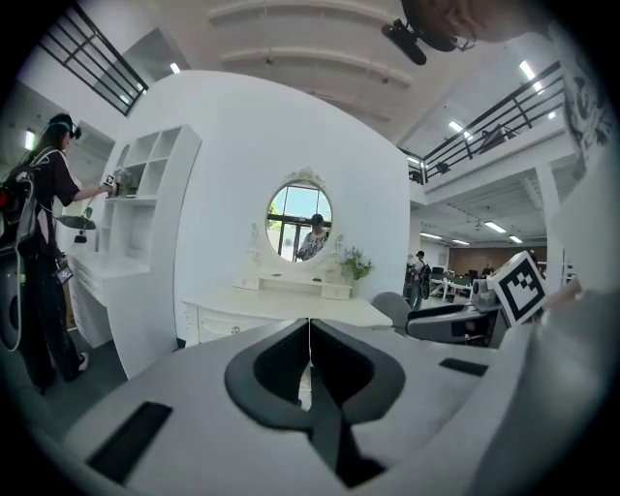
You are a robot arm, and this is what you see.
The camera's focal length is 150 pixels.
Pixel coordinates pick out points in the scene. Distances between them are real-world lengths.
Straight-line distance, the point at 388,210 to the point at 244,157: 47 in.
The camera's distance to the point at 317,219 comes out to 39 in.
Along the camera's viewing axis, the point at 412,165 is 115 in out.
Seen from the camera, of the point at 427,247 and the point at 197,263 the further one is the point at 427,247.
